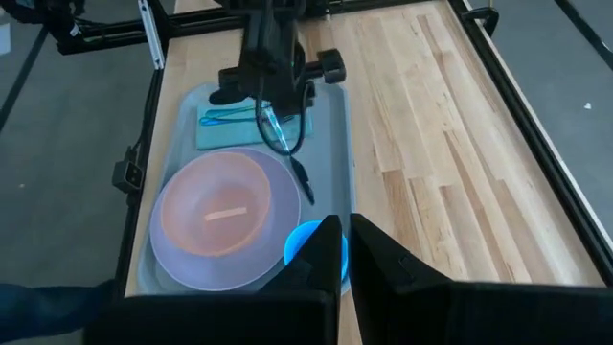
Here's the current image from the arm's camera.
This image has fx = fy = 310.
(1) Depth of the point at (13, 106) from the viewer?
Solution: 199.1 cm
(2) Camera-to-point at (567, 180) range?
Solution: 50.3 cm
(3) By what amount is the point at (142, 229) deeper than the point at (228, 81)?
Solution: 10.4 cm
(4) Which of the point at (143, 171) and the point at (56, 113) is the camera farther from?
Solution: the point at (56, 113)
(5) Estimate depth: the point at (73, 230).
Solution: 151.6 cm
